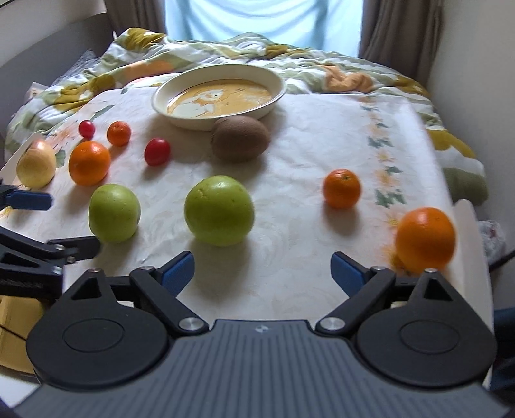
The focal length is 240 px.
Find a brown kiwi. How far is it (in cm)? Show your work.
Pixel: (238, 138)
Edge pixels: (211, 139), (270, 139)
Size in the image = 270 - 211 = 59 px
Real size ~ 6.0 cm
Distance = focal length * real size / size in the image = 240 * 6.0 / 59 = 24.4 cm
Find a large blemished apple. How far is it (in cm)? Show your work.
Pixel: (219, 208)
Edge pixels: (207, 177), (230, 245)
Size in the image = sqrt((230 - 207)**2 + (245 - 177)**2) = 72 px
Real size ~ 5.1 cm
Distance = focal length * real size / size in the image = 240 * 5.1 / 72 = 17.0 cm
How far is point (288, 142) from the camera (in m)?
0.272
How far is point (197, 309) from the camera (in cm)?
15.4
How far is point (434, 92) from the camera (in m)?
0.891
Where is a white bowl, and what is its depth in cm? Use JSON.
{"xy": [265, 77], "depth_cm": 34.7}
